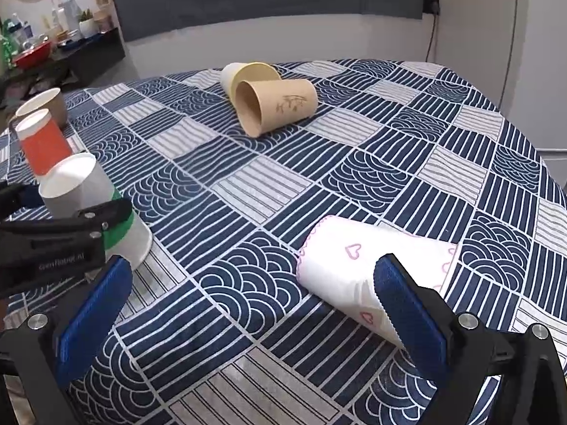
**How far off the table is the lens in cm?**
It's 19.8 centimeters up.

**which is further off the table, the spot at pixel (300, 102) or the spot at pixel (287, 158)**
The spot at pixel (300, 102) is higher.

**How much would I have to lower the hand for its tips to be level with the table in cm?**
The tips are 8.9 centimeters up.

